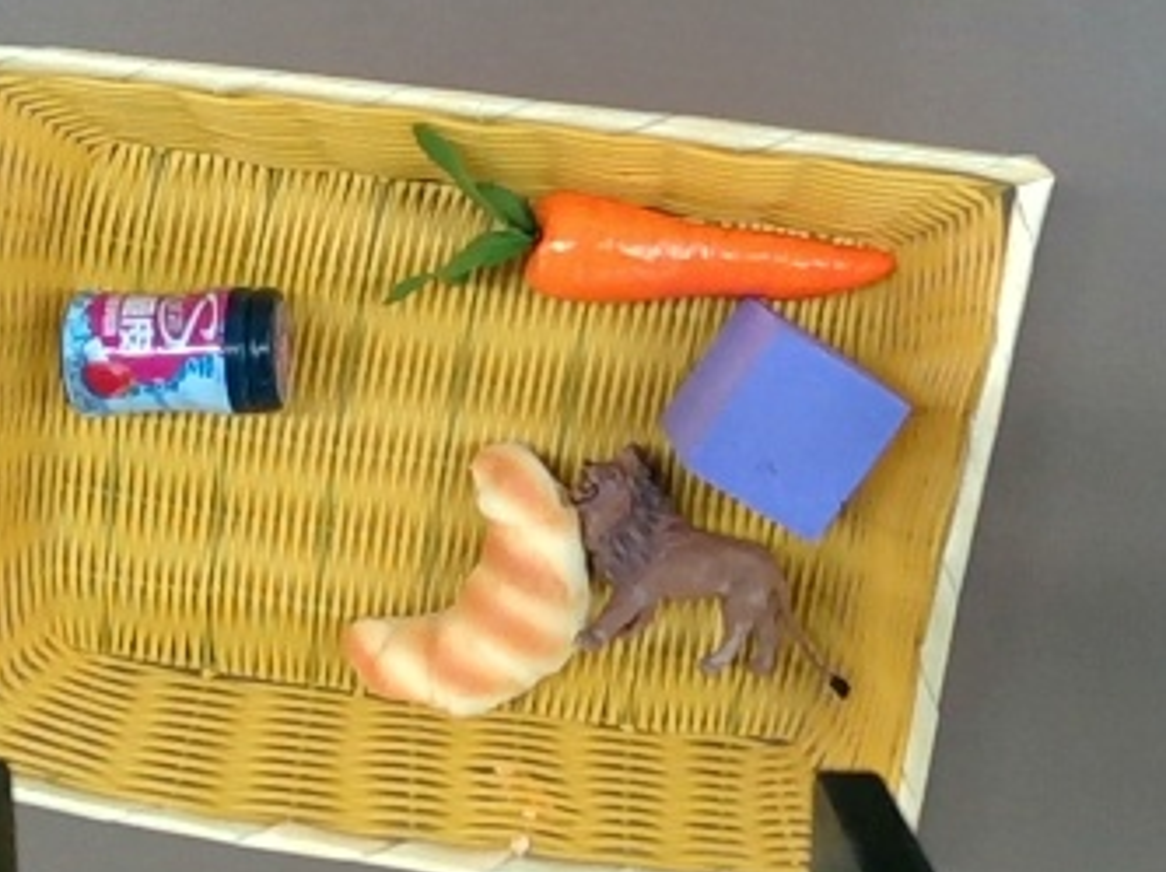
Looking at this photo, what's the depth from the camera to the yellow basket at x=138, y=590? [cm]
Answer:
56.0 centimeters.
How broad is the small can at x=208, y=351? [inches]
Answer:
1.7 inches.
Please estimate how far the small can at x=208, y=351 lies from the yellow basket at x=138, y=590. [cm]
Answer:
12.8 centimeters.
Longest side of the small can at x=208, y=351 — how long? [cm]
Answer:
8.2 centimeters.
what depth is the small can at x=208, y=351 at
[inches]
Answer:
19.5 inches.
